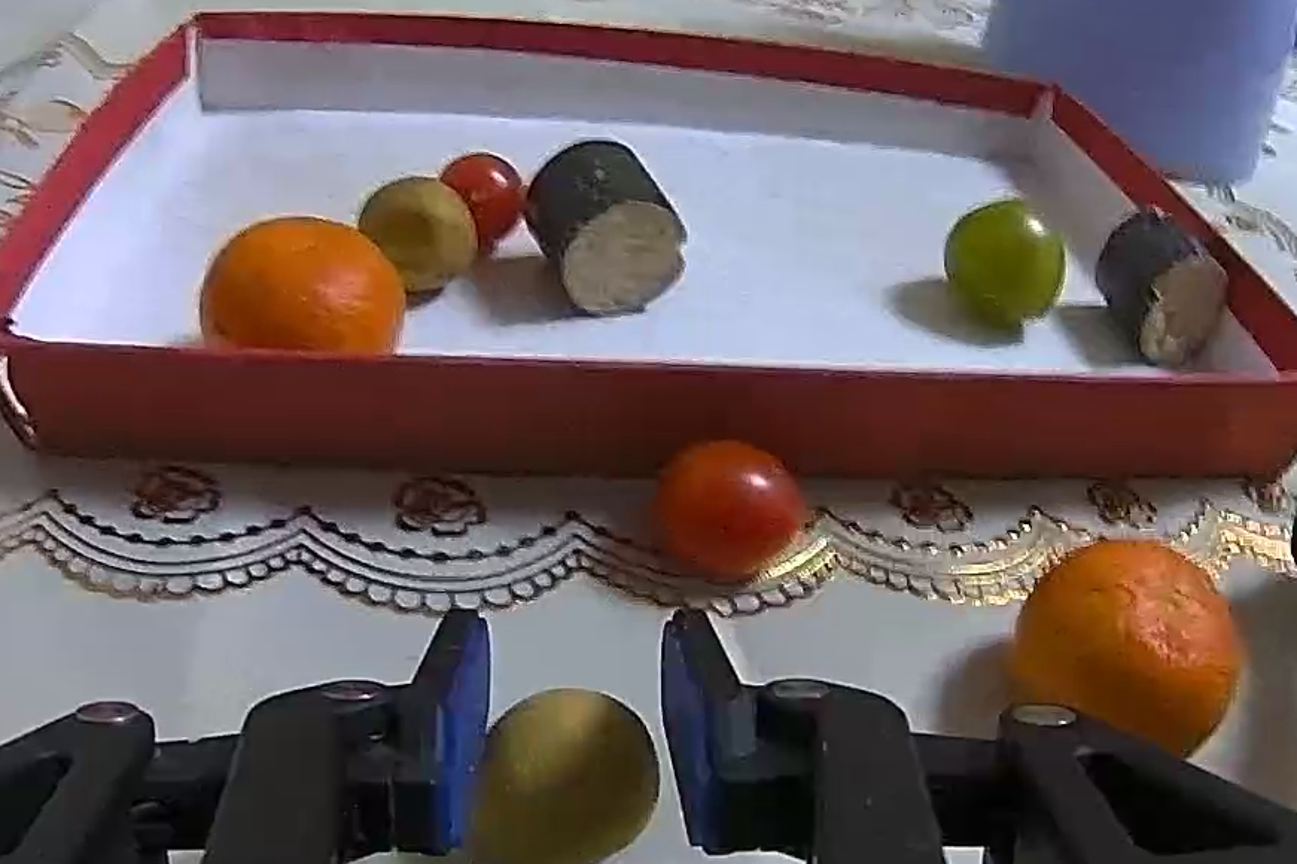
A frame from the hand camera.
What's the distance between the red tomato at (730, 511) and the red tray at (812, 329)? Measured point to point, the red tomato at (730, 511) and the red tray at (812, 329) are 10 cm apart.
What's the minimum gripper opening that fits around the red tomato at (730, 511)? The true width of the red tomato at (730, 511) is 3 cm.
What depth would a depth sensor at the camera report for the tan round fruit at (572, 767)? Relative to the camera, the tan round fruit at (572, 767) sits at a depth of 14 cm.
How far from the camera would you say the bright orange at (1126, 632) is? From the viewpoint of this photo, the bright orange at (1126, 632) is 17 cm away.
